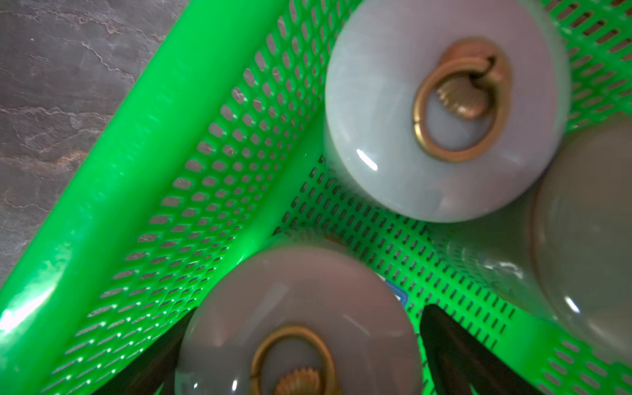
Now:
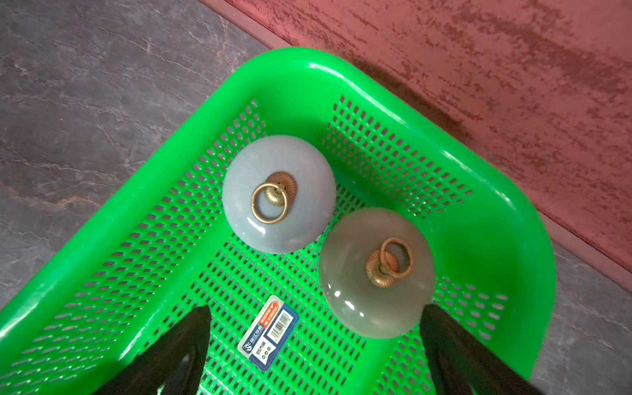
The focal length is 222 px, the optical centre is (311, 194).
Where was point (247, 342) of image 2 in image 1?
hidden
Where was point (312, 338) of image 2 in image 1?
hidden
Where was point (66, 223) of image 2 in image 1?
hidden
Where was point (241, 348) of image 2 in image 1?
hidden
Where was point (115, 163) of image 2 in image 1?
[120, 99]
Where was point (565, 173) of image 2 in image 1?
out of view
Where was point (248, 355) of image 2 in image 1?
hidden
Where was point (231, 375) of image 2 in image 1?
hidden
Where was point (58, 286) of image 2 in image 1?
[52, 312]
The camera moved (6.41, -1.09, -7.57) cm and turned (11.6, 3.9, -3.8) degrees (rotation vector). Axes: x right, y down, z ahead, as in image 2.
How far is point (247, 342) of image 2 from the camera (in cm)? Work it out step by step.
Match in image 1: hidden, so can't triangulate
Estimated depth ≈ 20.9 cm
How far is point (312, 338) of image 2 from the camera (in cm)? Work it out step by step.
Match in image 1: hidden, so can't triangulate
Estimated depth ≈ 21.5 cm
